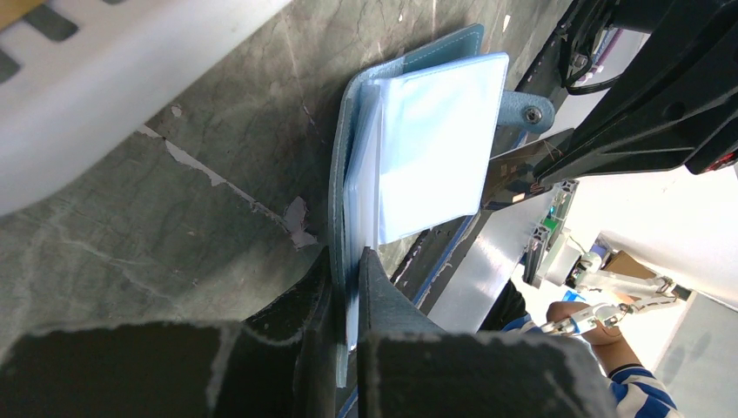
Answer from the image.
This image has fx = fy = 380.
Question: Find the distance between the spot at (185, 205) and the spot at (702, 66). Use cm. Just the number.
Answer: 21.7

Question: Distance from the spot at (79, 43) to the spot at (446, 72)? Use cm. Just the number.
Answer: 12.9

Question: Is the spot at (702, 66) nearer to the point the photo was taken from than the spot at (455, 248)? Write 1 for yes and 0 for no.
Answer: 1

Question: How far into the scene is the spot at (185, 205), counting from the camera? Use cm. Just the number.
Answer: 11.2

